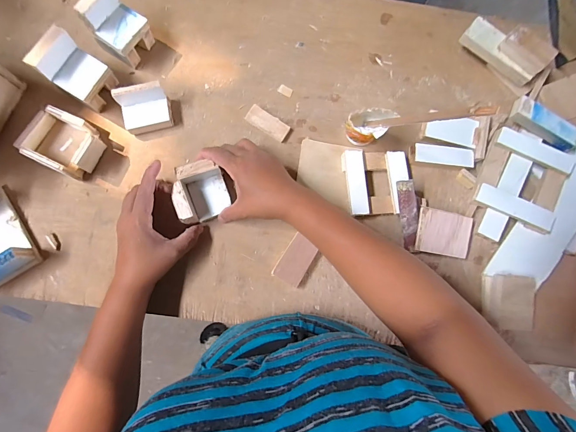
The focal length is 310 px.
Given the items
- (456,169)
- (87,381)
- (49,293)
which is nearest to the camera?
(87,381)

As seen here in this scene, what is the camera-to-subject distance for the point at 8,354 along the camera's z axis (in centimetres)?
106.2

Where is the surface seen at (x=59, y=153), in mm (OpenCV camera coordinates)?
(-305, -83, 411)

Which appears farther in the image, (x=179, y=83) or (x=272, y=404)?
(x=179, y=83)

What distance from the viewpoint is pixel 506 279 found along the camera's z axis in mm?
415

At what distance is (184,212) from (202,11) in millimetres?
321

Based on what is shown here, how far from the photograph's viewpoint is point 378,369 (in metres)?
0.239

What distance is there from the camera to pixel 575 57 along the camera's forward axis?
1.635 feet

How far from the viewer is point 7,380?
106.0cm

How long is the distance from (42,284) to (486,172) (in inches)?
24.58

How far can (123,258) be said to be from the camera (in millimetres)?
375

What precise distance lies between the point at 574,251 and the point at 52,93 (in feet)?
2.567

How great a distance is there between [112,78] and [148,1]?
0.144 meters

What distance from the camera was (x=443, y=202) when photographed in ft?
1.535

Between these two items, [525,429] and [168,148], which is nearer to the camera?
[525,429]

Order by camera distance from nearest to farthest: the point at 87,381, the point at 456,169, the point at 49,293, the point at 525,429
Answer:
the point at 525,429
the point at 87,381
the point at 49,293
the point at 456,169

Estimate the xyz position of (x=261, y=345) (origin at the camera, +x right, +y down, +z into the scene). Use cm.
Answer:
(-2.9, 14.2, 34.7)

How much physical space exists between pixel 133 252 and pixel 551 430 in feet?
1.288

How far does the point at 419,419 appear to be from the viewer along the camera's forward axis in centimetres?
19.9

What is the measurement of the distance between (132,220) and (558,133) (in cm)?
56.7

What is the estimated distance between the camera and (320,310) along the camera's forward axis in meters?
0.435

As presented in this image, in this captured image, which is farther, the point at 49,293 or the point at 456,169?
the point at 456,169

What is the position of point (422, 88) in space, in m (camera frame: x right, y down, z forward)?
(0.208, -0.198, 0.490)
